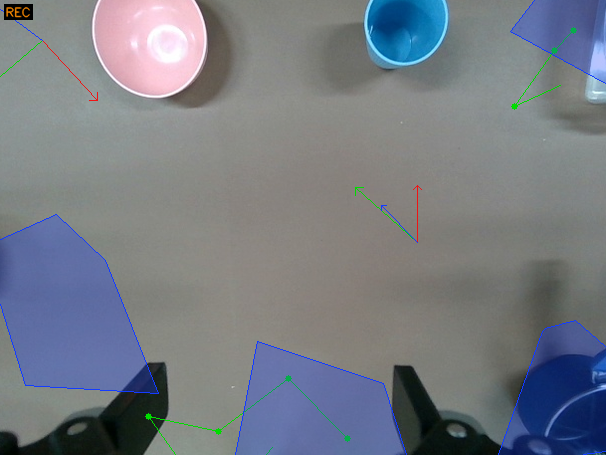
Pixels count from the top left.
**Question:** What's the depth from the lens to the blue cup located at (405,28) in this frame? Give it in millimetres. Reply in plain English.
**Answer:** About 476 millimeters from the camera.

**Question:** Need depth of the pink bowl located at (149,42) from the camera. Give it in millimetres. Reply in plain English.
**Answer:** About 502 millimeters.

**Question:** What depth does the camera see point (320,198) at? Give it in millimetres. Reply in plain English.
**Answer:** Somewhere near 540 millimeters.

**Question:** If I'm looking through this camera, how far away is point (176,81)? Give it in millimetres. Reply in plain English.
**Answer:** I'd estimate 501 millimeters.

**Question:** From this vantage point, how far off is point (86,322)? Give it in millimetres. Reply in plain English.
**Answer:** Roughly 606 millimeters from the viewpoint.

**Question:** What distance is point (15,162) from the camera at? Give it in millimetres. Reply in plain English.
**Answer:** Roughly 556 millimeters.

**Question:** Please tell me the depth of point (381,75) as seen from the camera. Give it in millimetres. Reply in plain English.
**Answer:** 500 millimeters.

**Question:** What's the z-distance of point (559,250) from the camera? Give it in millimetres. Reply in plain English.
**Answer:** Maybe 535 millimeters.

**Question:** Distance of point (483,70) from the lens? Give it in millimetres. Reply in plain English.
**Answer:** About 491 millimeters from the camera.

